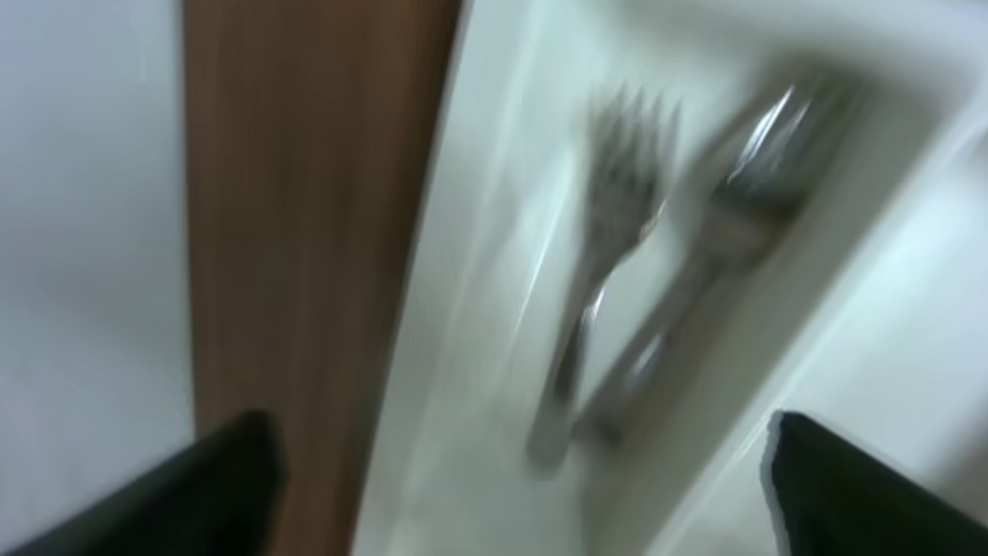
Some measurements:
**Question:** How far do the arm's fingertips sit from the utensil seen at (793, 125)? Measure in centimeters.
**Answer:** About 13.6 cm from the utensil seen at (793, 125).

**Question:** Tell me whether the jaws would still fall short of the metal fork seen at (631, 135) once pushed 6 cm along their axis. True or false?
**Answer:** True.

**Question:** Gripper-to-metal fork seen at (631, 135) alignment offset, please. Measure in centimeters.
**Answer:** Jog 3.7 cm right and 1.2 cm up.

